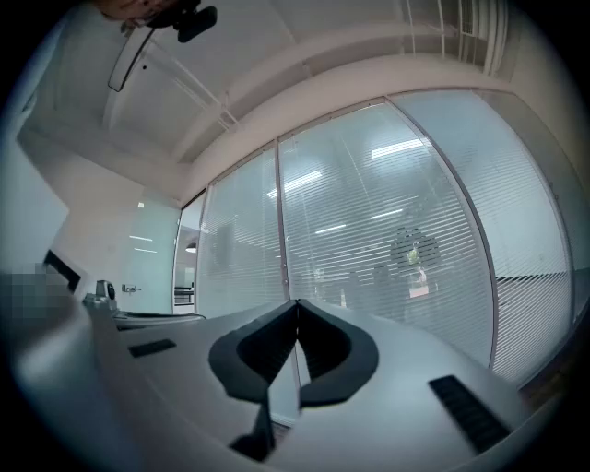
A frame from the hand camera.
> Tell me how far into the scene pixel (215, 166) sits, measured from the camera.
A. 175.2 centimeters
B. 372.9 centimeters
A. 175.2 centimeters
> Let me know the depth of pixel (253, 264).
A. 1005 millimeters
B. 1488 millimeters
A. 1005 millimeters
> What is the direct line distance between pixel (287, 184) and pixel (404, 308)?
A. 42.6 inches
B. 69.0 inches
A. 42.6 inches
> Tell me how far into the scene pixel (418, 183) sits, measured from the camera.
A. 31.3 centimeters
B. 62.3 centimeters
B. 62.3 centimeters
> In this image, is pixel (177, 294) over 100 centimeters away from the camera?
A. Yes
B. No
A. Yes
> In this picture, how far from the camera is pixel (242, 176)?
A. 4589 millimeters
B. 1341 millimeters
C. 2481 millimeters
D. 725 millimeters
B. 1341 millimeters
